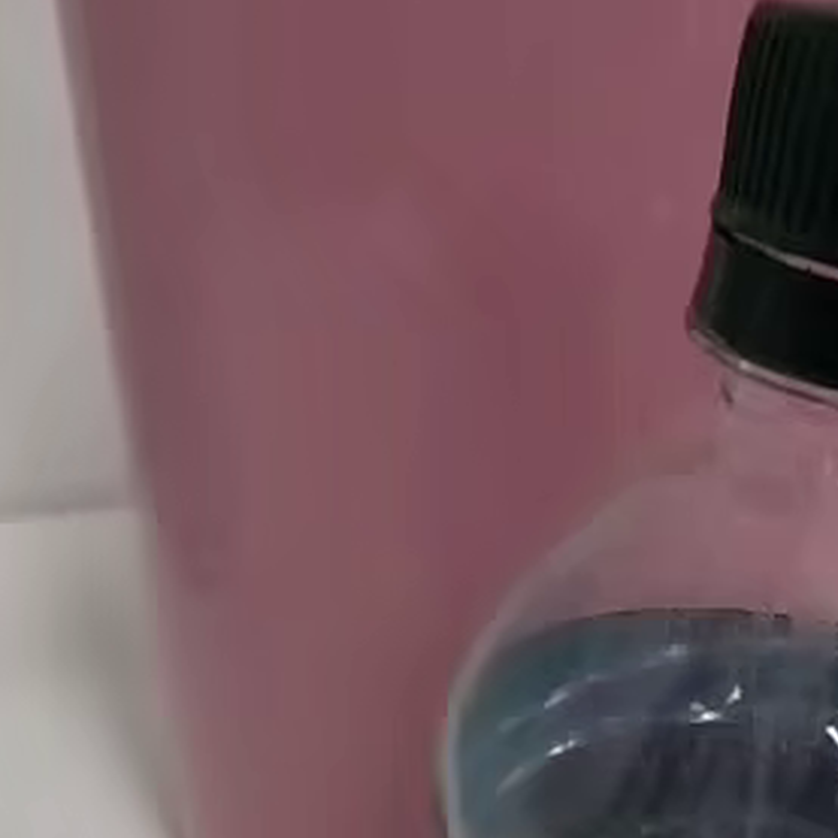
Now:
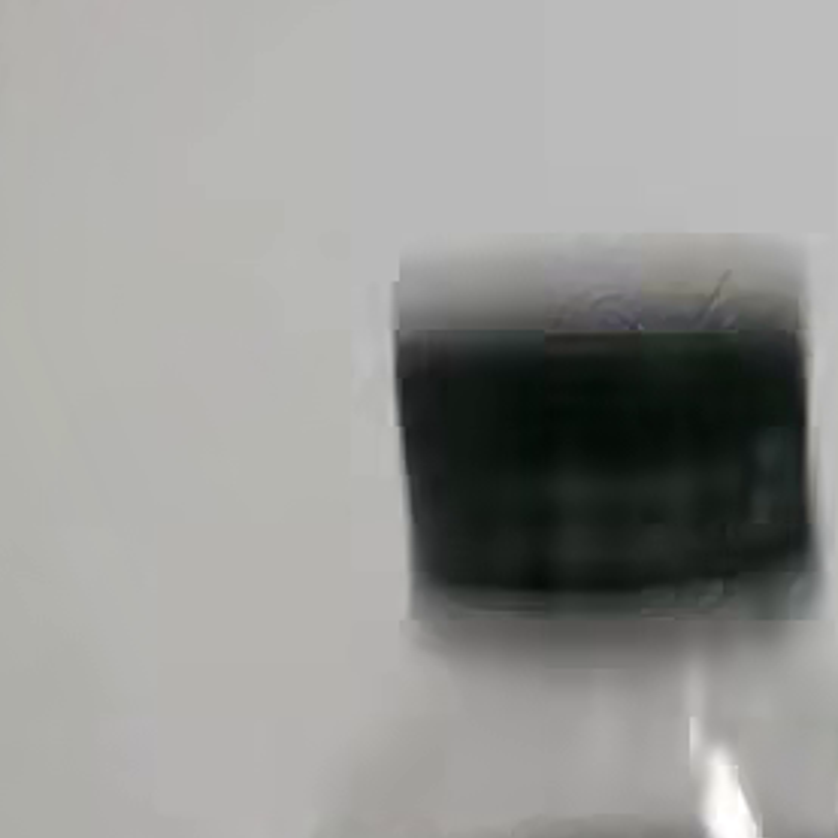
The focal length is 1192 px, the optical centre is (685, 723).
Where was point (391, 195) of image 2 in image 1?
out of view
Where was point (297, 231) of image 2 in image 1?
out of view
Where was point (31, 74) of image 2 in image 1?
out of view
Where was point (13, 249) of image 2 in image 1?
out of view
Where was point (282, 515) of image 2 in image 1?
out of view
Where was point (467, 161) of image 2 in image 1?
out of view
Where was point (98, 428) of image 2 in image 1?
out of view
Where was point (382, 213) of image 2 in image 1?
out of view
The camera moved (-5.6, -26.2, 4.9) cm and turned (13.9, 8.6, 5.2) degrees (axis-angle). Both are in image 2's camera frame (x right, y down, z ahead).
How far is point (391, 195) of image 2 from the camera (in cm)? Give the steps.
Same point in image 1: out of view, so can't triangulate
Depth ≈ 26.9 cm
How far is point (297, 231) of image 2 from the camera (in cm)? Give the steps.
Same point in image 1: out of view, so can't triangulate
Depth ≈ 25.9 cm
